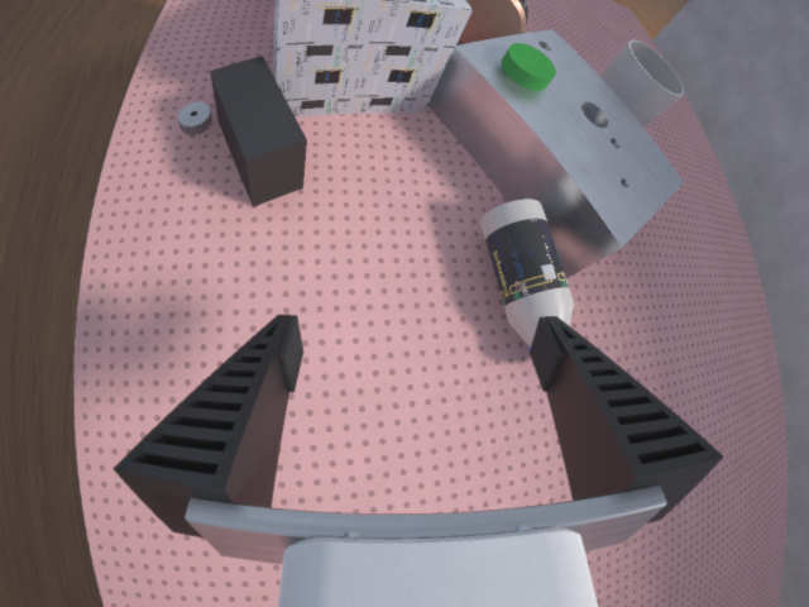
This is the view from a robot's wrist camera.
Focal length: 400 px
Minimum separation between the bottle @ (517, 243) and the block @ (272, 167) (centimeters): 12.8
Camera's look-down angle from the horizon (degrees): 68
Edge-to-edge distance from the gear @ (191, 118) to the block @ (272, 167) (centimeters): 0.5
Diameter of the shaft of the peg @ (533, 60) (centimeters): 4.2
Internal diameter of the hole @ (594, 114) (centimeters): 2.9
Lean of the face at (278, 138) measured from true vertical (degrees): 90
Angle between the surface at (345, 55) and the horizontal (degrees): 90
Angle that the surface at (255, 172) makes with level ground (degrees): 90
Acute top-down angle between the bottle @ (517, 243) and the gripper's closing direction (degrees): 77
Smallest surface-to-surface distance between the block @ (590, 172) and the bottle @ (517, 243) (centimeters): 0.5
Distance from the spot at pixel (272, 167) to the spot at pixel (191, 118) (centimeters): 10.2
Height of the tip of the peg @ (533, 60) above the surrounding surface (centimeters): 1.4
